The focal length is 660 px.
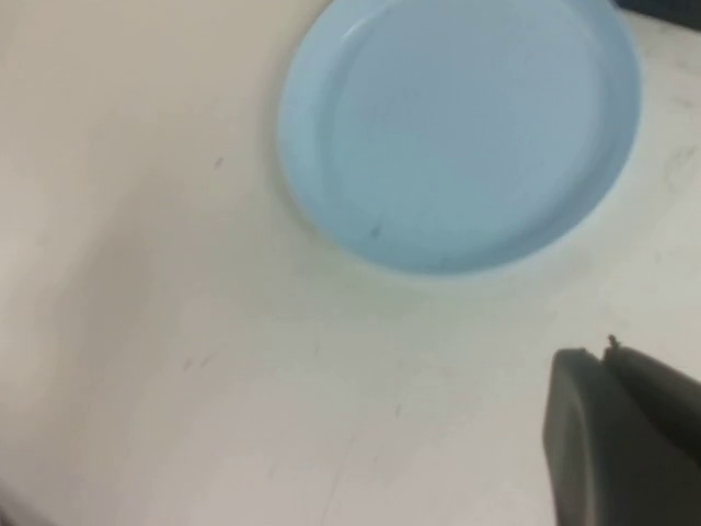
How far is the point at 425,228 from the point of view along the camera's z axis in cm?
35.9

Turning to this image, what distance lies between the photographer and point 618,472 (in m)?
0.07

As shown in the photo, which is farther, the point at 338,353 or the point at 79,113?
the point at 79,113

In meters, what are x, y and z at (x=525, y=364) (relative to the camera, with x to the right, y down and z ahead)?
(0.091, 0.047, 0.328)

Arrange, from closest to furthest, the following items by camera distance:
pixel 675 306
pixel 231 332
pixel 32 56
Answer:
pixel 675 306
pixel 231 332
pixel 32 56

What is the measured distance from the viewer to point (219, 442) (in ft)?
1.22

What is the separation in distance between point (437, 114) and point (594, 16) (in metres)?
0.10

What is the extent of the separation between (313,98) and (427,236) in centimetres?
11.2

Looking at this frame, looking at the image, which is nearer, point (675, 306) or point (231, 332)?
point (675, 306)

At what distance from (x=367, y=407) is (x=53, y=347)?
0.705 ft

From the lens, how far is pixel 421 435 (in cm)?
33.7

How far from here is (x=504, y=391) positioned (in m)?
0.33

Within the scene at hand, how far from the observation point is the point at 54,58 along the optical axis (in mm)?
491

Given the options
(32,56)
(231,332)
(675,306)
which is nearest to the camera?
(675,306)

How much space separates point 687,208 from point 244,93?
0.27m

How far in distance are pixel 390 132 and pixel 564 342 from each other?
0.15 metres

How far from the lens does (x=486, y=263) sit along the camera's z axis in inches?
13.44

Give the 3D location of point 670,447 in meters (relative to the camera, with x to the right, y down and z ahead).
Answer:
(0.038, 0.021, 0.078)

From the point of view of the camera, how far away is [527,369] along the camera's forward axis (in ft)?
1.07

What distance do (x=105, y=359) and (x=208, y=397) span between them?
0.254 feet

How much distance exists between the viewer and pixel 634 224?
0.33 m

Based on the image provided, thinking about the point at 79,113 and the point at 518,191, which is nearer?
the point at 518,191

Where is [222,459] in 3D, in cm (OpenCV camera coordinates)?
(-6.6, 10.5, 37.0)
